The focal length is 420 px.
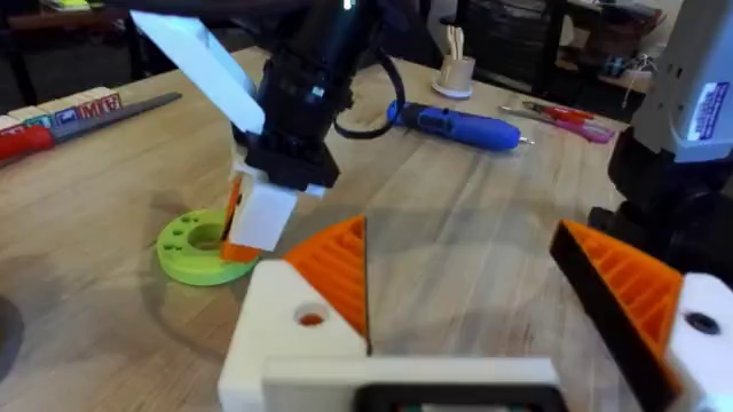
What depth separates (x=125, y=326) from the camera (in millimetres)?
317

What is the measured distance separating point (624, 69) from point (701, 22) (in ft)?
5.814

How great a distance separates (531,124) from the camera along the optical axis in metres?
0.757

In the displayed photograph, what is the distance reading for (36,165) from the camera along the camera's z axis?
464 mm

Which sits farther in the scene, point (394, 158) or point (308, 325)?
point (394, 158)

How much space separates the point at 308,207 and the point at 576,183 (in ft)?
1.289

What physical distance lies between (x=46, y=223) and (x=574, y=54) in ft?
5.931

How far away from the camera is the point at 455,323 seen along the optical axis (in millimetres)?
364

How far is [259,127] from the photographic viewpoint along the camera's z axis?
0.882 feet

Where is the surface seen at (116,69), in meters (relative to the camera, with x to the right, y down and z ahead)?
(-1.672, -0.955, 2.819)

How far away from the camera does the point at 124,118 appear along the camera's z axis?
22.54 inches

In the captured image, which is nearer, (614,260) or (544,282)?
(614,260)

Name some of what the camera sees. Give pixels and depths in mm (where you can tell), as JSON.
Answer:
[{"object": "green screw ring", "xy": [189, 245]}, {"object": "cream holder", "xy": [455, 78], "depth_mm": 781}, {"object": "blue screwdriver", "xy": [458, 124], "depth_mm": 629}]

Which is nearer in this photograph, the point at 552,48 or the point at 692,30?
the point at 692,30

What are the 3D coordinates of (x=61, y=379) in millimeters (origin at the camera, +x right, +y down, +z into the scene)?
(-202, 113, 279)

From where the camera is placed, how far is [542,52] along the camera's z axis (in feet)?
5.048

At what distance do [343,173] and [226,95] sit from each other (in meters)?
0.287

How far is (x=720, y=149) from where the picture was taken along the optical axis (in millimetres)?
312
